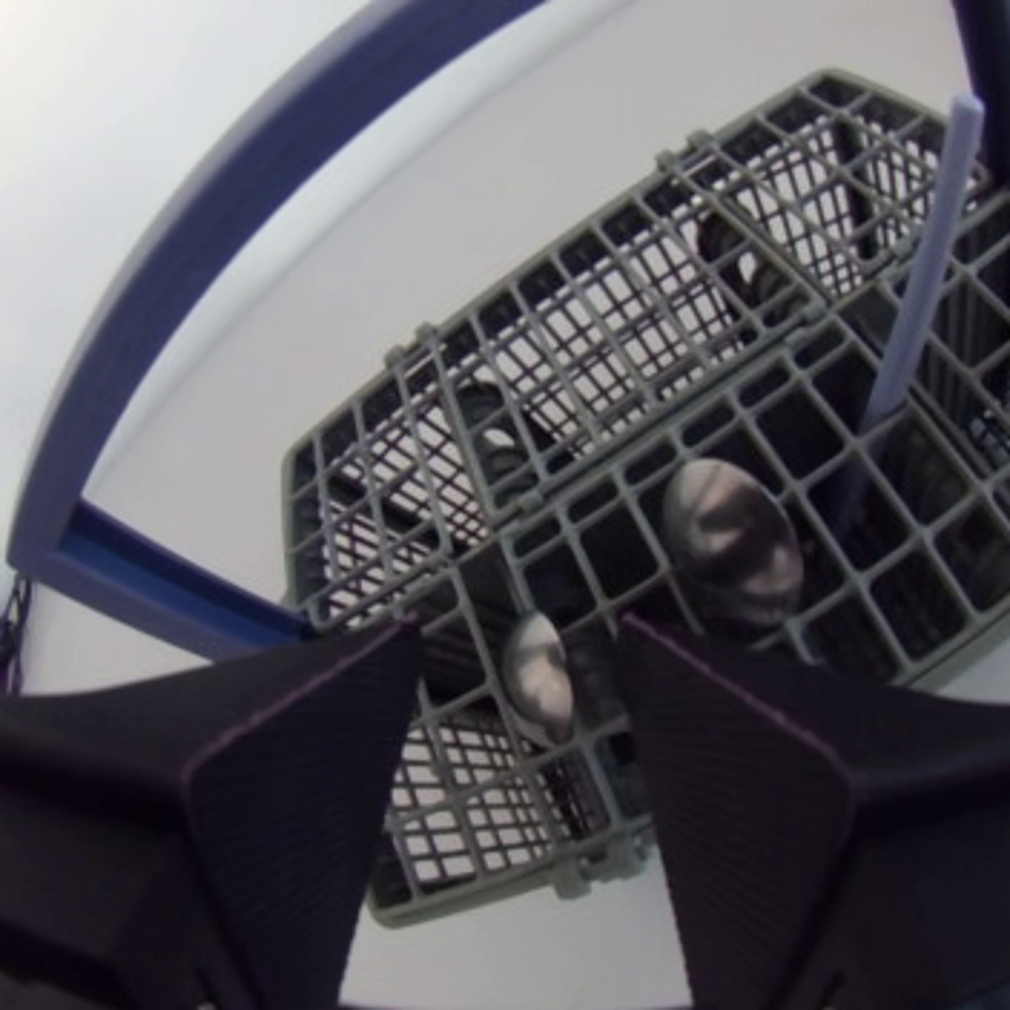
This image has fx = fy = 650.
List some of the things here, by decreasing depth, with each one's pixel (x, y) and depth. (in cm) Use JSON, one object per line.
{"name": "metal spoon", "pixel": [537, 684], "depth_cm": 11.6}
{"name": "metal spoon", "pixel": [730, 540], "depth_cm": 9.9}
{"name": "light purple plastic utensil", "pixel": [902, 354], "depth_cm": 9.4}

